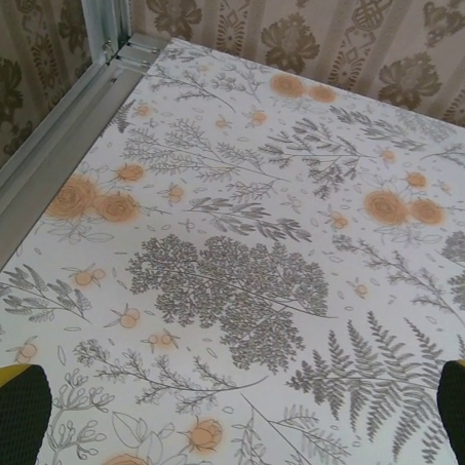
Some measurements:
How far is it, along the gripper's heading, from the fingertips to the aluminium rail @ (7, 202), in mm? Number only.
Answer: 238
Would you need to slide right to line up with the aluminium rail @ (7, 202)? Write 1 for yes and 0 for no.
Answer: 0
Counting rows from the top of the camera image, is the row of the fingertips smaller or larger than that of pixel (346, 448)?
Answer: smaller
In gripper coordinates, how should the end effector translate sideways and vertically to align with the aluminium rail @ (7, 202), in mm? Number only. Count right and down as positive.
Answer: [-192, 49]
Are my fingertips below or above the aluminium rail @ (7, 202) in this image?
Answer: below
